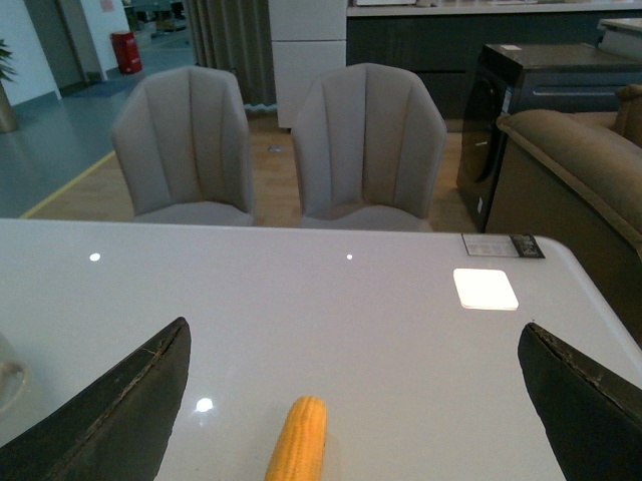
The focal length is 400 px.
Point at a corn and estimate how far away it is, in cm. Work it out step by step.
Position in the image: (297, 439)
Endpoints: (279, 437), (325, 442)
Span in pixels = √((325 − 279)² + (442 − 437)²) = 46 px
True span ≈ 4.4 cm
Distance from the camera = focal length × true span / span in pixels = 400 × 4.4 / 46 = 38.3 cm
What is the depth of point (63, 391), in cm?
48.7
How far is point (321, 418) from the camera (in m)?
0.41
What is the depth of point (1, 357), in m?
0.40
